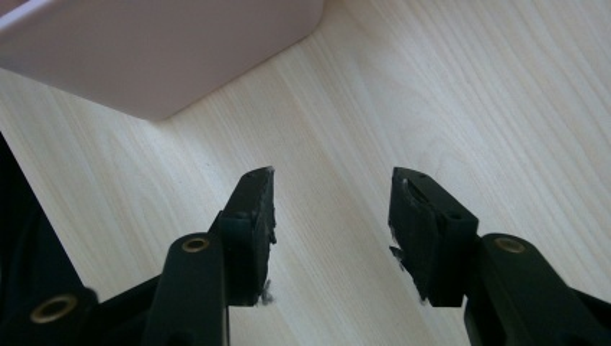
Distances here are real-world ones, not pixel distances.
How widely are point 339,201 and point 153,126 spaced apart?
136 mm

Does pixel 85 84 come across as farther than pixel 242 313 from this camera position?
No

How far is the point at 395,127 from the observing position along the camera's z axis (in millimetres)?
212

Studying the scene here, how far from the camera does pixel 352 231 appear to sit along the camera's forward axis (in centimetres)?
20.9

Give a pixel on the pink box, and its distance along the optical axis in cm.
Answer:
(143, 49), 13.3 cm

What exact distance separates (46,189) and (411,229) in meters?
0.241

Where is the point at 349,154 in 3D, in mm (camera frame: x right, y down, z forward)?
(30, -12, 212)

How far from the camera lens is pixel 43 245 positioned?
21.1 cm

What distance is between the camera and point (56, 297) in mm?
56

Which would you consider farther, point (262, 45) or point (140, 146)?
point (140, 146)

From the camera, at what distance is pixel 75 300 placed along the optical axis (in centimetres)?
5.6

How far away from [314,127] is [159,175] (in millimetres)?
110

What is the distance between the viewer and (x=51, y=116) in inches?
8.44

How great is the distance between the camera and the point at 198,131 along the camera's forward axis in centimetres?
21.3

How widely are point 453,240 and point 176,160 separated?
18.7cm

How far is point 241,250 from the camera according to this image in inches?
2.93

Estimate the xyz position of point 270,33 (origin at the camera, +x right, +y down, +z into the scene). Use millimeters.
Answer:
(-20, -81, 181)

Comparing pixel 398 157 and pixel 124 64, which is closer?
pixel 124 64
